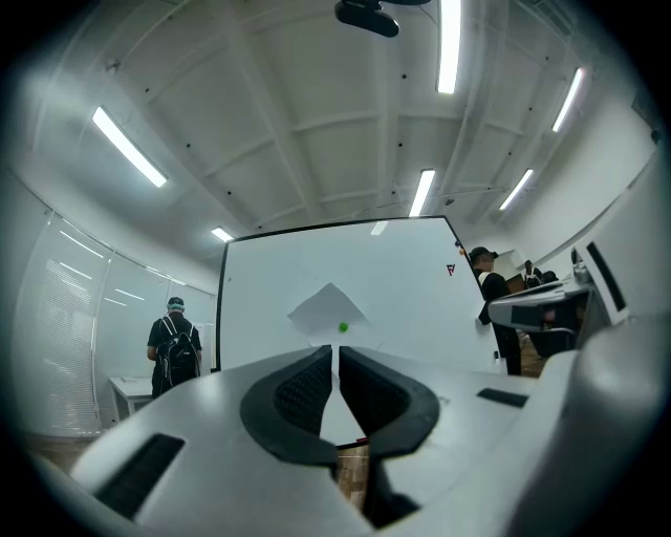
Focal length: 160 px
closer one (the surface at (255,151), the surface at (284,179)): The surface at (255,151).
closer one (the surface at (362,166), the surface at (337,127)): The surface at (337,127).
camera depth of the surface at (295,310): 1.8 ft.
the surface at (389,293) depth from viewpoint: 2.0 ft.
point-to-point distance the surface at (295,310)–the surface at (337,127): 9.0 ft.
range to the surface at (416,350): 1.7 ft.
